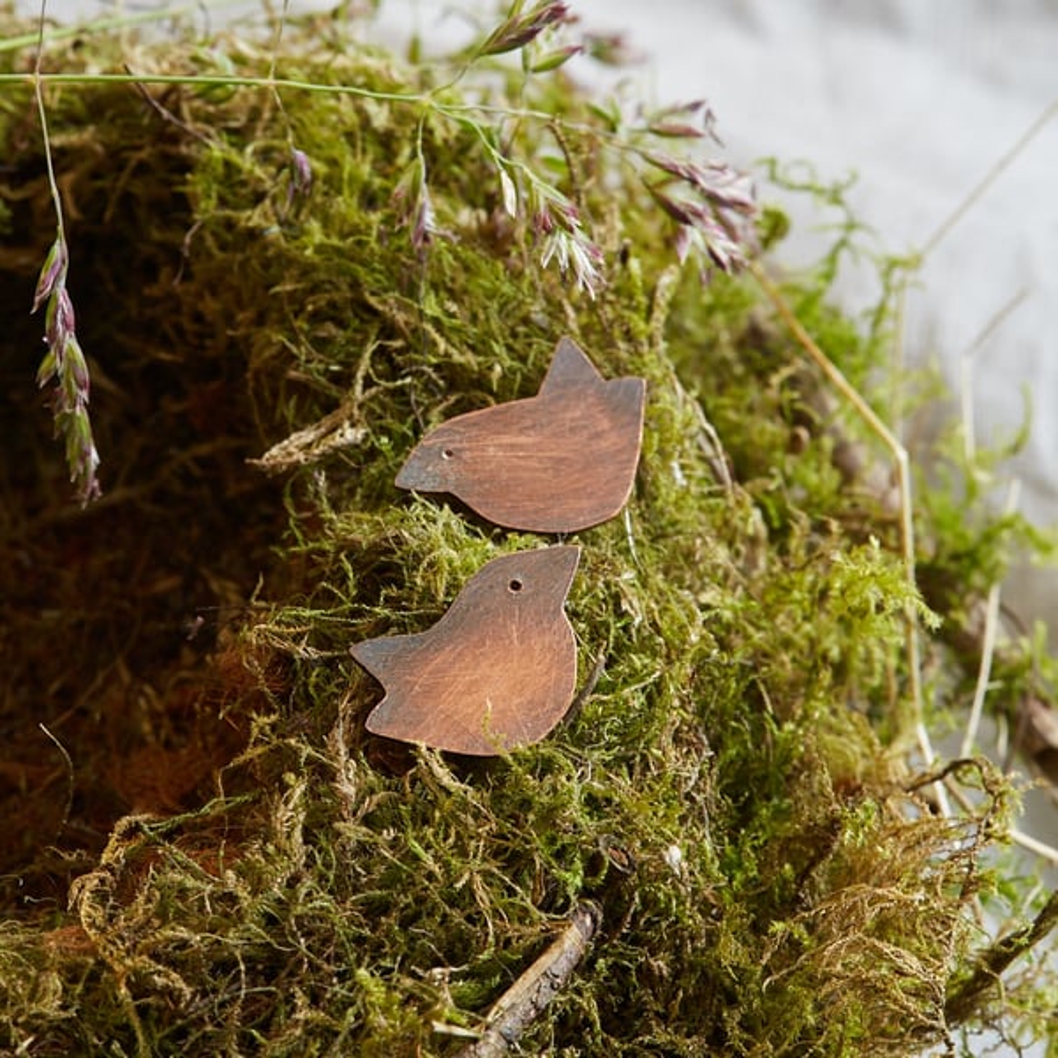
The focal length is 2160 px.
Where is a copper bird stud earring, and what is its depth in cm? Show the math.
Location: (540, 452)
Edge pixels: (397, 485), (642, 420)
Size in the image = √((642 − 397)² + (485 − 420)²) = 253 px
Actual size ≈ 1.9 cm
Depth = focal length × actual size ÷ size in the image = 2160 × 1.9 ÷ 253 = 16.2 cm
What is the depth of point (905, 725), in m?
0.180
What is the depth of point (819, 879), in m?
0.156
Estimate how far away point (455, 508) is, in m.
0.160
